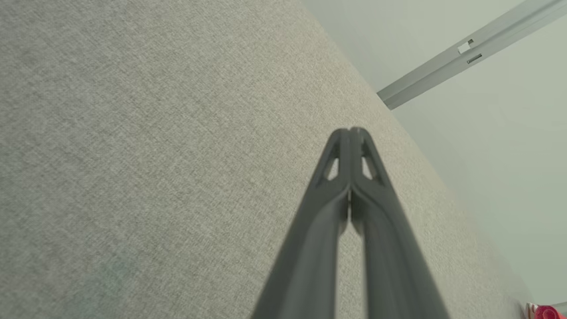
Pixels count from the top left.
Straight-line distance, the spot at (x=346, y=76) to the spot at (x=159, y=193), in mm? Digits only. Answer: 264
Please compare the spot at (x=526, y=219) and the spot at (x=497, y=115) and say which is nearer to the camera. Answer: spot at (x=497, y=115)
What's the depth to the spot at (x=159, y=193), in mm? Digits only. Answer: 178
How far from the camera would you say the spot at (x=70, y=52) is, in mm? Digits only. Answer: 173
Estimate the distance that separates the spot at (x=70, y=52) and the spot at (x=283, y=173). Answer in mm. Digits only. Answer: 139
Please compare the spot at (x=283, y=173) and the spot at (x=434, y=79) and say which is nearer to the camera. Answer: spot at (x=283, y=173)
